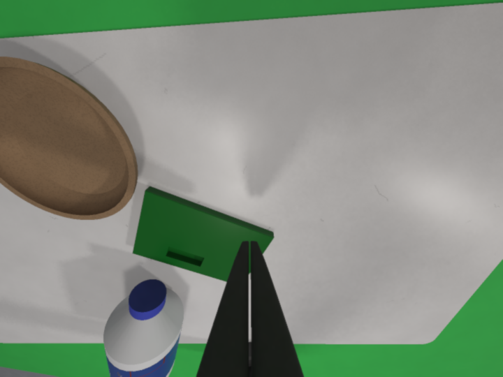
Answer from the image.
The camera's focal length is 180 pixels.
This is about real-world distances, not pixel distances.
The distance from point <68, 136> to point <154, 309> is 15.1 centimetres.
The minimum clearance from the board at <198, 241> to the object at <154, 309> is 1.5 centimetres.
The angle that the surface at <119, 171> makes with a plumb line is 90°.
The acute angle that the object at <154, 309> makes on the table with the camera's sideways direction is 74°.
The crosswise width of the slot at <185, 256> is 1.4 centimetres.
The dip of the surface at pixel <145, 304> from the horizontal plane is 90°.
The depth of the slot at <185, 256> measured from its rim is 0.7 centimetres.
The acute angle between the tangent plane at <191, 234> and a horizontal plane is 0°.
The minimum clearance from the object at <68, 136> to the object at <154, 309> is 7.1 centimetres.
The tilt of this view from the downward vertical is 28°.
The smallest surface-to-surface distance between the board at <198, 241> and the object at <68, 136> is 0.8 centimetres.
